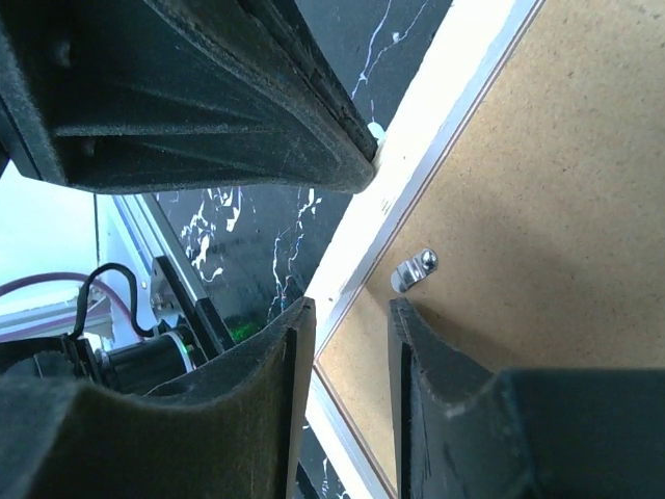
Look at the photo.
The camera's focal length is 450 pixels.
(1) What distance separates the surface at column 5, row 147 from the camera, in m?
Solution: About 0.103 meters from the camera.
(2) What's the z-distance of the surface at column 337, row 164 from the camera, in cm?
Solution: 12.4 centimeters, roughly.
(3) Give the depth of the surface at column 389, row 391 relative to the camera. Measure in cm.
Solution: I'd say 16.5 centimeters.
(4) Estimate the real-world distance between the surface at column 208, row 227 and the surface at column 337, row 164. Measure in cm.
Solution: It's about 20.0 centimeters.
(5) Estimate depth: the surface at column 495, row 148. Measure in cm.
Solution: The camera is 11.1 centimeters from the surface at column 495, row 148.
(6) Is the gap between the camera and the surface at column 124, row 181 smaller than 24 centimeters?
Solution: yes
